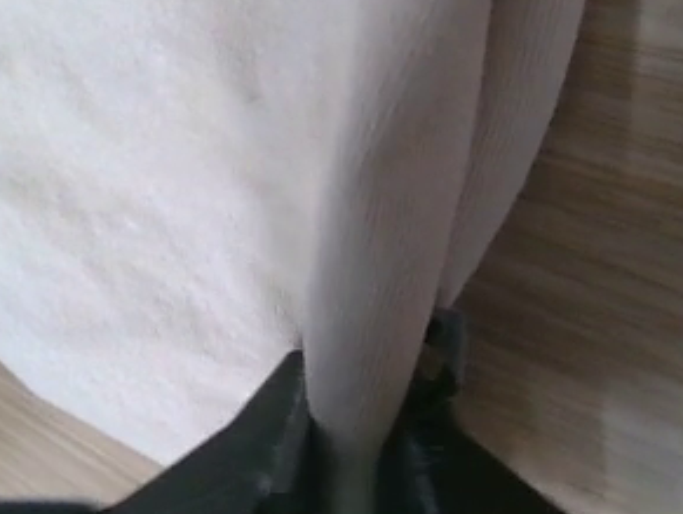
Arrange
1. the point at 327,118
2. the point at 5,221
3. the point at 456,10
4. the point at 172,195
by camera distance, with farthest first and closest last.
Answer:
the point at 5,221, the point at 172,195, the point at 327,118, the point at 456,10

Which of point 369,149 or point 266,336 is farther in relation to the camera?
point 266,336

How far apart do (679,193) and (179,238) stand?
0.079m

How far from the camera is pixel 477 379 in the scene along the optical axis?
0.453 feet

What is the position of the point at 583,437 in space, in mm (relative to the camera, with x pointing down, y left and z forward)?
(26, -35, 131)

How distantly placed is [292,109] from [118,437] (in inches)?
4.25

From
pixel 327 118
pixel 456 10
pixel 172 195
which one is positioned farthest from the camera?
pixel 172 195

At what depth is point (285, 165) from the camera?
12.3 cm

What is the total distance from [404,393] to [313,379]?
0.012 metres

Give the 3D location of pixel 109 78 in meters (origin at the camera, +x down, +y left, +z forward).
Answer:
(-0.026, 0.034, 0.137)

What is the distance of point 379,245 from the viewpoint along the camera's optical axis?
0.342ft

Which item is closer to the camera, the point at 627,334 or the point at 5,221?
the point at 627,334

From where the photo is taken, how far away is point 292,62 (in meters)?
0.111

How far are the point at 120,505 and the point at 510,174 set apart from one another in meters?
0.055

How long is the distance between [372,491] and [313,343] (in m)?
0.023

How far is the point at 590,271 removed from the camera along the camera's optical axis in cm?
11.2

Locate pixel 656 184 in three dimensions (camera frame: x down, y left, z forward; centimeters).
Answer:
(-0.8, -3.4, 9.9)

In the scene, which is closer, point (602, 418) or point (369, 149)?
point (369, 149)

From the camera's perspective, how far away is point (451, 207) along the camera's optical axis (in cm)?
10.3

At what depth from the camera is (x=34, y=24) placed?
140mm

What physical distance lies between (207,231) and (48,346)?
0.069 m

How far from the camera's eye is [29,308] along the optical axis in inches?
7.43

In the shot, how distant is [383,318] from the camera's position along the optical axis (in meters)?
0.109
